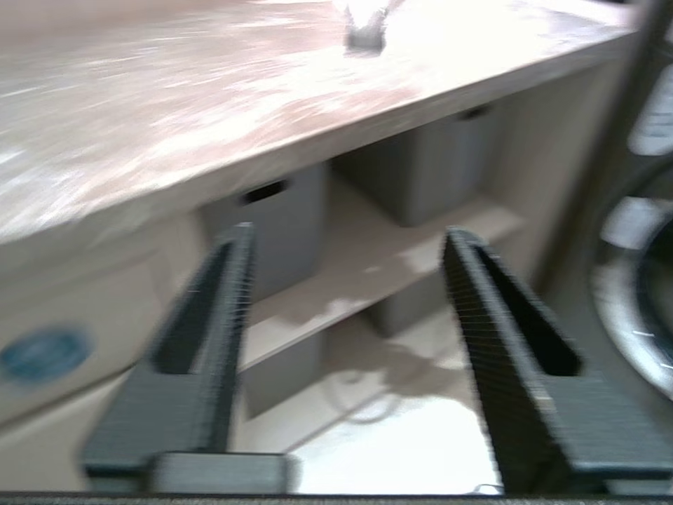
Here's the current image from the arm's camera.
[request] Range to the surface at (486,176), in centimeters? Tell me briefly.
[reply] Maybe 108.1 cm.
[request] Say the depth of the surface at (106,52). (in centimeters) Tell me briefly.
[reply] About 64.6 cm.
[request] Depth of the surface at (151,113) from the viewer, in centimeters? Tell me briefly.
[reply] Somewhere near 51.6 cm.
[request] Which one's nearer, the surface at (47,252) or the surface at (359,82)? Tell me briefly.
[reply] The surface at (47,252), by the look of it.
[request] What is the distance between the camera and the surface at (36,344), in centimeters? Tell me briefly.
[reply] 46.4 cm from the camera.
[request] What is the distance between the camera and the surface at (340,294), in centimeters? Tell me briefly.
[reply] Approximately 88.4 cm.
